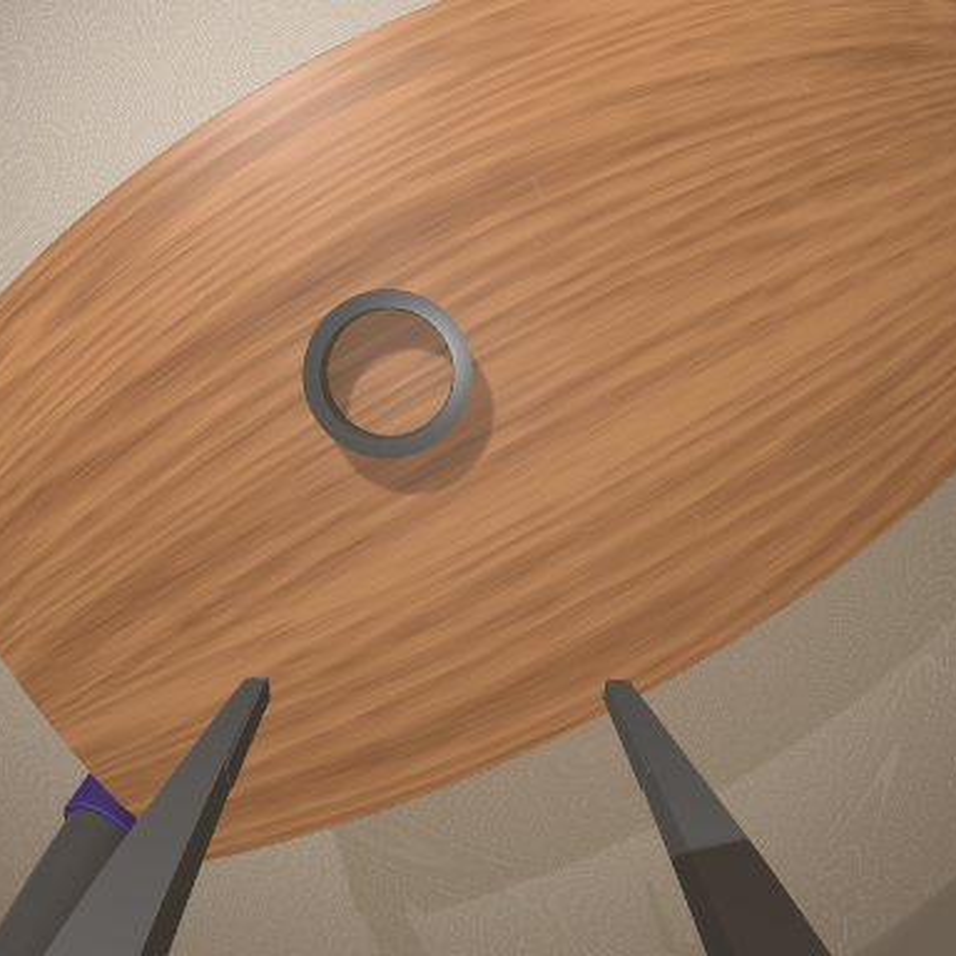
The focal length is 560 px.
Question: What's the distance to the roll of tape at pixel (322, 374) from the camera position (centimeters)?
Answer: 31.2

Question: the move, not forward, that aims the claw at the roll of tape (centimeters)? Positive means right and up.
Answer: [-6.6, +5.7]

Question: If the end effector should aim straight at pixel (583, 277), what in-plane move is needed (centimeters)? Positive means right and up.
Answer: [+8.9, +11.6]

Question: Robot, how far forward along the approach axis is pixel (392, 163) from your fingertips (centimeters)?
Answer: 23.5

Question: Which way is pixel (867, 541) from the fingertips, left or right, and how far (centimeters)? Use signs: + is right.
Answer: +35.2

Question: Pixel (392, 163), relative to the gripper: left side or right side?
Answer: left

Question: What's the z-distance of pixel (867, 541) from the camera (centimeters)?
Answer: 36.9

